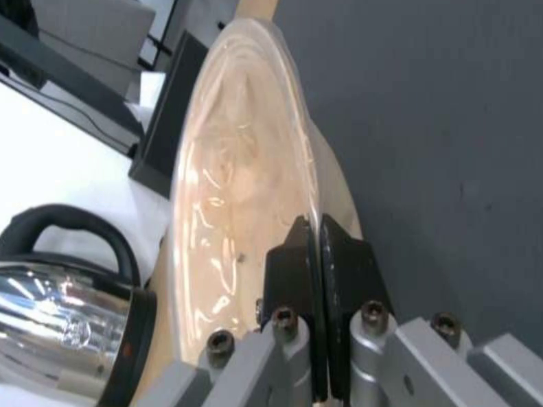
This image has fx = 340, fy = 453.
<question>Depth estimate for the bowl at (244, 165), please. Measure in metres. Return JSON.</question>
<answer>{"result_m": 0.229}</answer>
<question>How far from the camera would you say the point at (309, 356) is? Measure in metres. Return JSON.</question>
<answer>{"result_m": 0.095}</answer>
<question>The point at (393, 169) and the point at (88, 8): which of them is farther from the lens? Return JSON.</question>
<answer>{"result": "point at (88, 8)"}</answer>
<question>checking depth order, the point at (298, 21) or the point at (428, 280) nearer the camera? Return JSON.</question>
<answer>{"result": "point at (428, 280)"}</answer>
